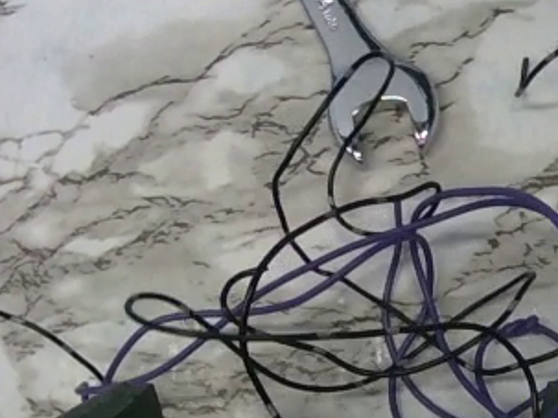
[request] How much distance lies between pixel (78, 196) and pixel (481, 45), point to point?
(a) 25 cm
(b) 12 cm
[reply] (b) 12 cm
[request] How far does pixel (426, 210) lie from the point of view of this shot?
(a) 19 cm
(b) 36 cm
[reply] (a) 19 cm
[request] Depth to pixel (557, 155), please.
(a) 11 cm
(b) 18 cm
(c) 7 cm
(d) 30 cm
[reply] (b) 18 cm
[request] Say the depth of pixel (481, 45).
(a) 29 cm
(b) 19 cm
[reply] (b) 19 cm
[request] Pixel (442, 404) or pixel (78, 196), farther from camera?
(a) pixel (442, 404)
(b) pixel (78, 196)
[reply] (b) pixel (78, 196)
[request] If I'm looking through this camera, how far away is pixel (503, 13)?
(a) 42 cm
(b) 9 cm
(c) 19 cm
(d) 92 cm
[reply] (c) 19 cm
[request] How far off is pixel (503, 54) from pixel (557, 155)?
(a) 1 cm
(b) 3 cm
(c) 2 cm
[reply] (b) 3 cm
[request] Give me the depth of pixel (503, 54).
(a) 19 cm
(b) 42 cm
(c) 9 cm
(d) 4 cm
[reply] (a) 19 cm
